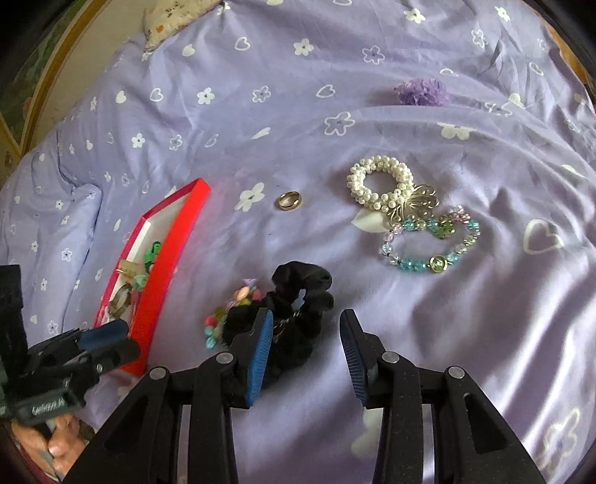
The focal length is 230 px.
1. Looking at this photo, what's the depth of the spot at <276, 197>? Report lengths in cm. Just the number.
23
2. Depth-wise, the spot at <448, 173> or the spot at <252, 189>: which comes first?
spot at <448, 173>
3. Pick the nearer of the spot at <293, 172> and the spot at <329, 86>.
spot at <293, 172>
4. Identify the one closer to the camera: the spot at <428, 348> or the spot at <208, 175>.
spot at <428, 348>
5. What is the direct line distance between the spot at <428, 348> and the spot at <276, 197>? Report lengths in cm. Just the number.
19
